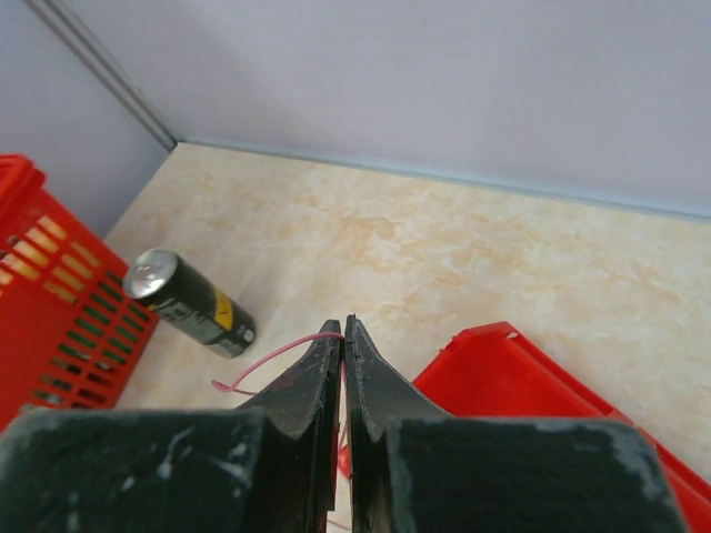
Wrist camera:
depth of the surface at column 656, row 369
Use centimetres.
That's 34.7 cm.

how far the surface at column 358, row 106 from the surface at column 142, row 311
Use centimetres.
Straight line: 35.9 cm.

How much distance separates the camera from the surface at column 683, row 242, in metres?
It's roughly 0.390 m from the lens.

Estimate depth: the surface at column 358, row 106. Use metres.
I'd estimate 0.507 m.

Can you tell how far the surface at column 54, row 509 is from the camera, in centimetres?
The surface at column 54, row 509 sits about 2.9 cm away.

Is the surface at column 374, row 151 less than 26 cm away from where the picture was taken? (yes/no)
no

